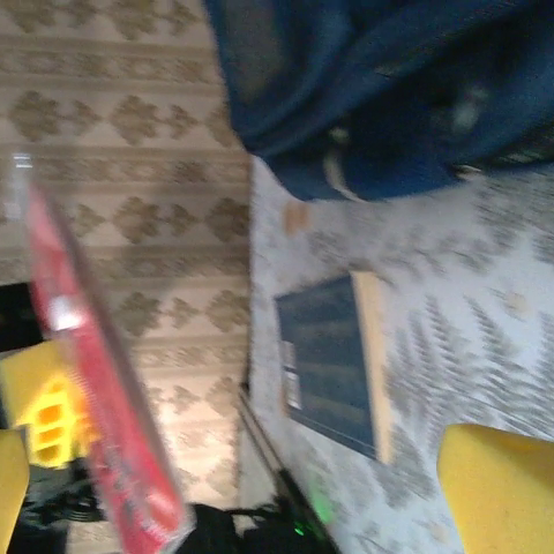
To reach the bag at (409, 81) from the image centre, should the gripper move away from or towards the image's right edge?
towards
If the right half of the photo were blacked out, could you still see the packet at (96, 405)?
yes
